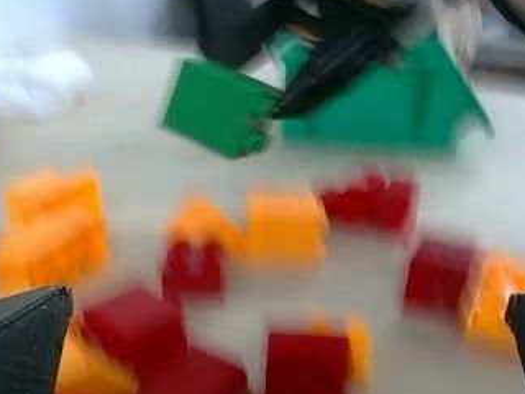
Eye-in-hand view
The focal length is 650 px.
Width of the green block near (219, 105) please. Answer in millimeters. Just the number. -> 56
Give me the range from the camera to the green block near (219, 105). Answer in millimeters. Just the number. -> 336
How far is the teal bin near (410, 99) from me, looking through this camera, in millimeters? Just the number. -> 543
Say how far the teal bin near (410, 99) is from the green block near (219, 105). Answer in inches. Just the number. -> 10.4
